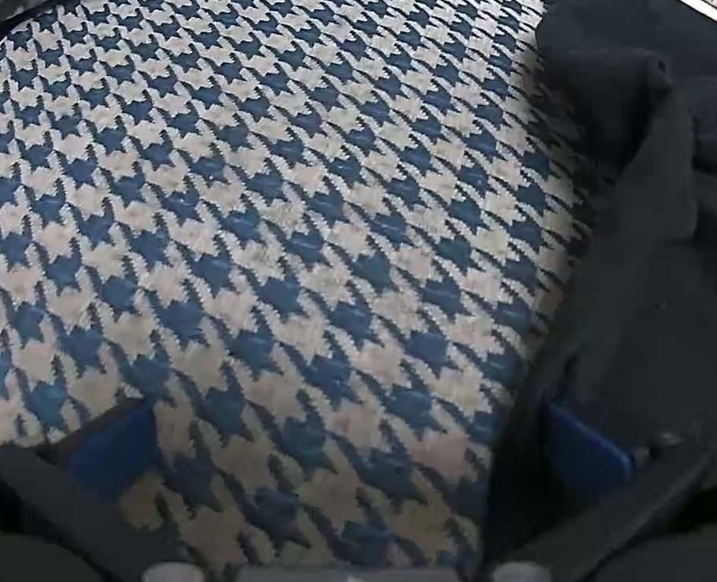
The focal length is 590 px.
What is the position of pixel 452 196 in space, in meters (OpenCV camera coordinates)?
(0.038, -0.037, 0.232)

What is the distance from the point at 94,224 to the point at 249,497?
117 millimetres

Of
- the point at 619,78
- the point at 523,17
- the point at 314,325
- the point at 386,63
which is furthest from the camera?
the point at 523,17

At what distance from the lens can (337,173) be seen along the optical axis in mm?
229

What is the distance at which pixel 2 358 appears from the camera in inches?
6.40

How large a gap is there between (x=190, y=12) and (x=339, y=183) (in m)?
0.161

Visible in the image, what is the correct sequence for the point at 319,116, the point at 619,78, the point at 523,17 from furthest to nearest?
the point at 523,17
the point at 319,116
the point at 619,78

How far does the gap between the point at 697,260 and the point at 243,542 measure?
0.179 meters

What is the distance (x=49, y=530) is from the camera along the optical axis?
0.070 meters

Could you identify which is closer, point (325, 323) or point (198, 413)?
point (198, 413)

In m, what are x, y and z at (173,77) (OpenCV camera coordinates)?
(-0.089, -0.102, 0.260)

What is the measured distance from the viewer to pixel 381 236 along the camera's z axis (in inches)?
8.35

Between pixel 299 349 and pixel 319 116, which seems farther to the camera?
pixel 319 116

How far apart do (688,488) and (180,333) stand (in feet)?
0.477

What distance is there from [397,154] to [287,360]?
0.110 metres

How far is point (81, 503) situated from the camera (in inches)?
2.91

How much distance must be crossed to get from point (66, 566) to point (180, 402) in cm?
10.4

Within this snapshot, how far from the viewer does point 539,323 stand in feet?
0.643

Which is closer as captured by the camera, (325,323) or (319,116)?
(325,323)

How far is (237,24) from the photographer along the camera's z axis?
0.292m

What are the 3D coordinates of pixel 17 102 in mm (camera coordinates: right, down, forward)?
(-164, -89, 238)

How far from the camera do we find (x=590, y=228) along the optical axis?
0.230m

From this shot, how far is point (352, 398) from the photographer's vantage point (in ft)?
0.558
